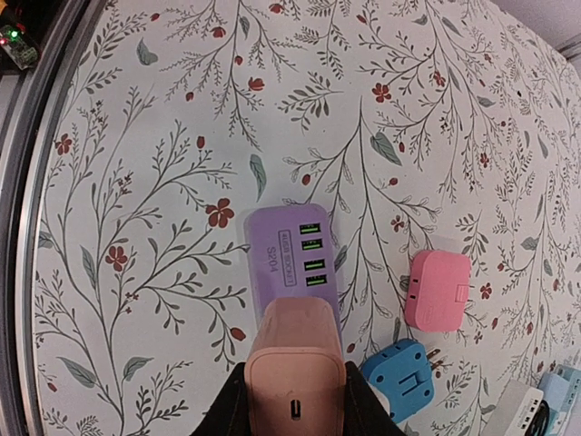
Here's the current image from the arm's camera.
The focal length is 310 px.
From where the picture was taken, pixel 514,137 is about 0.28 metres away.
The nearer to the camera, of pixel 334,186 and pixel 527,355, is pixel 334,186.
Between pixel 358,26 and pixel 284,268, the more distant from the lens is pixel 358,26.
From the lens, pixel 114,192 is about 0.19 metres away.
